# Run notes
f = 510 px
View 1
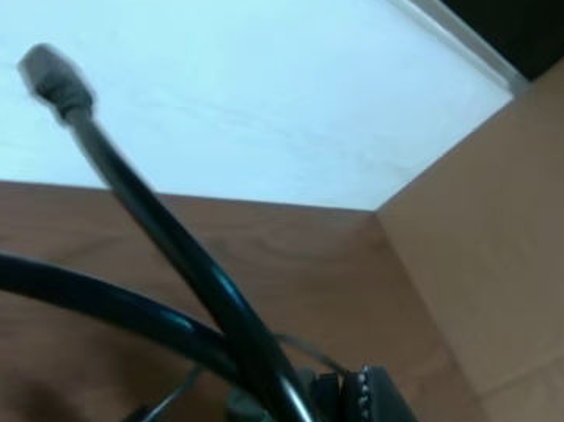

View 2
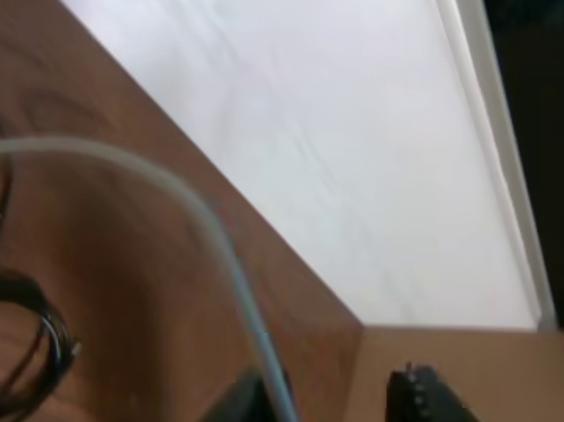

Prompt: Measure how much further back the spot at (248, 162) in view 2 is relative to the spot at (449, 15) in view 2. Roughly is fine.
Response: 10 inches.

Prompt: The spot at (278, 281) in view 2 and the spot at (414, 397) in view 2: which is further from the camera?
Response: The spot at (278, 281) in view 2 is more distant.

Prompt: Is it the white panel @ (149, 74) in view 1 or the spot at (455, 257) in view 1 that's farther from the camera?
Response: The more distant is the spot at (455, 257) in view 1.

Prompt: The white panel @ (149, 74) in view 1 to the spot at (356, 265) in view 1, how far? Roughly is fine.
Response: About 20 inches, straight-line.

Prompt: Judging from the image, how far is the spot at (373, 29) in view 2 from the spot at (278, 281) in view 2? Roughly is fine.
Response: ~19 inches

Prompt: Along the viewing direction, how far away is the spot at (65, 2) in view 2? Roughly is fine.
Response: The depth is 21 inches.

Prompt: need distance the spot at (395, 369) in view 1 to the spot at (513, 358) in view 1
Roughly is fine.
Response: It's about 9 inches.

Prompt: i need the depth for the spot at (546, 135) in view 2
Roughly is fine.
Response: It's about 39 inches away.

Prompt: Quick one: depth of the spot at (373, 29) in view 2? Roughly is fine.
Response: Close to 18 inches.

